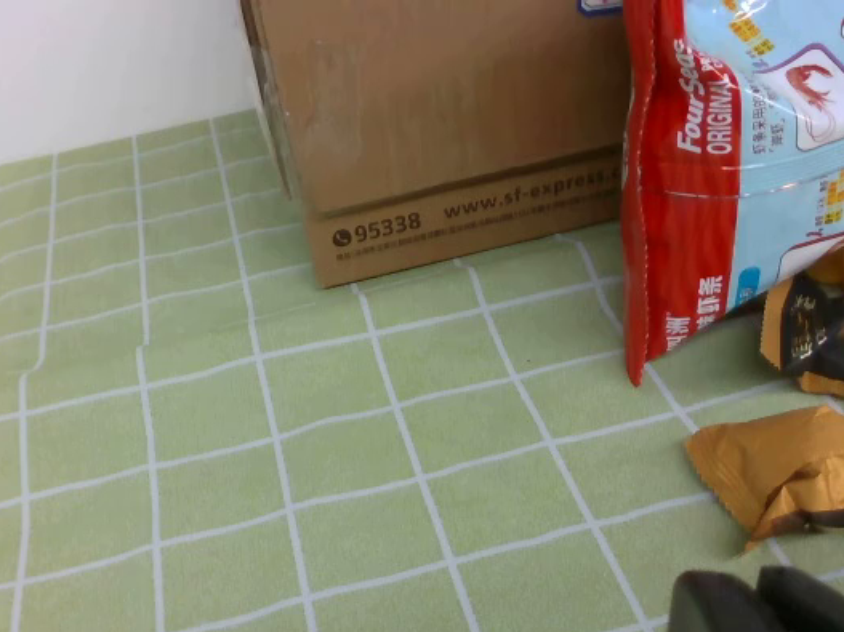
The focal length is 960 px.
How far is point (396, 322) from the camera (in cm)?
42.2
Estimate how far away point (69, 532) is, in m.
0.352
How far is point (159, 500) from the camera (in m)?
0.358
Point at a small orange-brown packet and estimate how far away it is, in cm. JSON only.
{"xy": [791, 471], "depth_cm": 29.2}
